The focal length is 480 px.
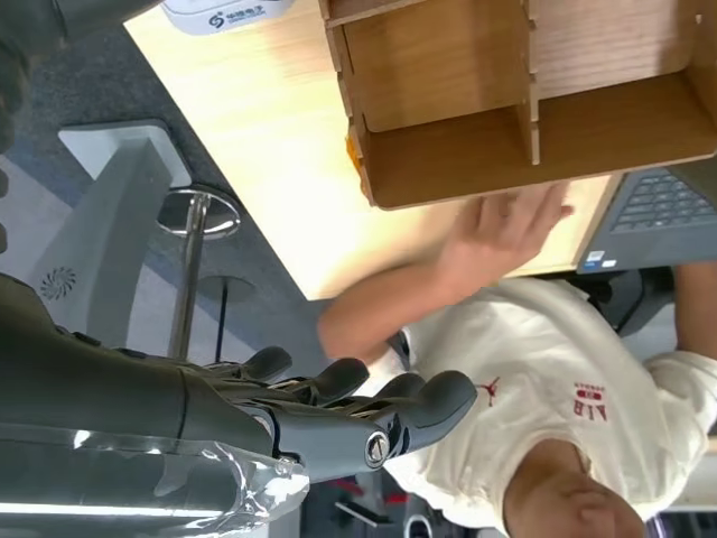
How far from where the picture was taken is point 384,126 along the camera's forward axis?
317 mm

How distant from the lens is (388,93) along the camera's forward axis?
0.303 metres

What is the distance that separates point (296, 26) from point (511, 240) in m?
0.271

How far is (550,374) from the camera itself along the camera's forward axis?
2.500 feet

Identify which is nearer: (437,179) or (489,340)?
(437,179)

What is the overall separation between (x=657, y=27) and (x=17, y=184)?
1.884m

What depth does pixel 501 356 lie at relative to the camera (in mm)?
772

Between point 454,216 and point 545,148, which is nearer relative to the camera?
point 545,148

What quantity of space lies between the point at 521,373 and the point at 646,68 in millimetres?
545

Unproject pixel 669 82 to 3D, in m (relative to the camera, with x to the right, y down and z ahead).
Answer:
(0.178, -0.107, 0.289)

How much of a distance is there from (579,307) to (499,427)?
27.2 centimetres

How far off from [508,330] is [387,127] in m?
0.554

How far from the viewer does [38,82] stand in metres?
1.224

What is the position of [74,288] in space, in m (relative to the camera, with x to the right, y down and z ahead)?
(-0.705, 0.049, 1.146)

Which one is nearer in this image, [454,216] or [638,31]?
[638,31]

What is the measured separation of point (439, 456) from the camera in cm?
68.7

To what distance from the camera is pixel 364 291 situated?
24.88 inches

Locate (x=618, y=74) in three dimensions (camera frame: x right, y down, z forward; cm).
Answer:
(15.2, -11.4, 29.2)

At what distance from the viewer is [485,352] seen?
2.549 feet

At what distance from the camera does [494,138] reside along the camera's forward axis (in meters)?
0.297

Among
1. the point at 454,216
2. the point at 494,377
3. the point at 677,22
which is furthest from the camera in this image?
the point at 494,377

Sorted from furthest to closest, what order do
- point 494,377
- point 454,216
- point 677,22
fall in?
point 494,377, point 454,216, point 677,22

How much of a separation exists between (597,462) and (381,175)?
62.1cm
